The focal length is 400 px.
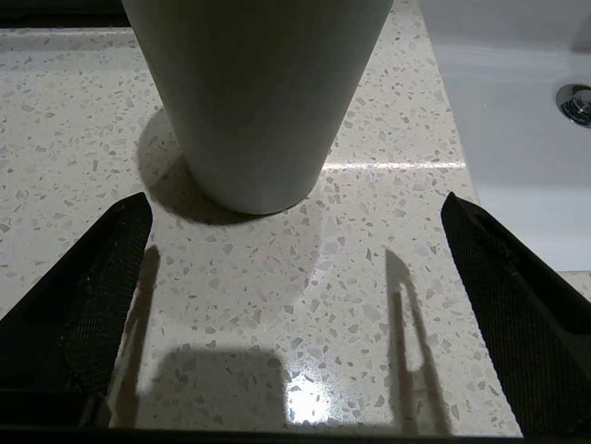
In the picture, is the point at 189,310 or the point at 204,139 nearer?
the point at 204,139

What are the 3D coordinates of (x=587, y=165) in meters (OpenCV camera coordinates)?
(0.273, -0.053, 0.395)

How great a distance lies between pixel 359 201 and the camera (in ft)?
0.597

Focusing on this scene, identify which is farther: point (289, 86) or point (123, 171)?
point (123, 171)

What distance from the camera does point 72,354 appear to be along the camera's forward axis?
7.7 cm

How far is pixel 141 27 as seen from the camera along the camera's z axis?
0.093 metres

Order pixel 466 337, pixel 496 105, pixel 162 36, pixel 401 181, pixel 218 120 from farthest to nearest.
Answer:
pixel 496 105 > pixel 401 181 > pixel 466 337 > pixel 218 120 > pixel 162 36

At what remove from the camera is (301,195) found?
17.2cm

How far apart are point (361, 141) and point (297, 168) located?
0.208 ft

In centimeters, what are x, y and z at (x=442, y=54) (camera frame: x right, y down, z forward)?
(14.8, -16.9, 41.8)

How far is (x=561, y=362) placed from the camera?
82mm

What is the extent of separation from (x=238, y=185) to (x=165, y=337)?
0.209ft

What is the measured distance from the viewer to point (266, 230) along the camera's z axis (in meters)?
0.171

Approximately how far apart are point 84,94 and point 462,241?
0.184 meters

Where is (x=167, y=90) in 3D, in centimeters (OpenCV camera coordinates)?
(-3.7, -3.8, 11.3)

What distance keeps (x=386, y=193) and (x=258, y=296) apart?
7.5cm

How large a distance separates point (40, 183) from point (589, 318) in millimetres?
197

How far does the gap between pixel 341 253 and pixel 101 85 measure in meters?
0.146

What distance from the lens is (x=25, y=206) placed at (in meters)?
0.164

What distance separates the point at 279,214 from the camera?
0.575 ft

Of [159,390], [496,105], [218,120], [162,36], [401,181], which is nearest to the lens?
[162,36]

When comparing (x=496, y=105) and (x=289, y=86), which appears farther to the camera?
(x=496, y=105)

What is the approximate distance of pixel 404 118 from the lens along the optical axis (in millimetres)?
206
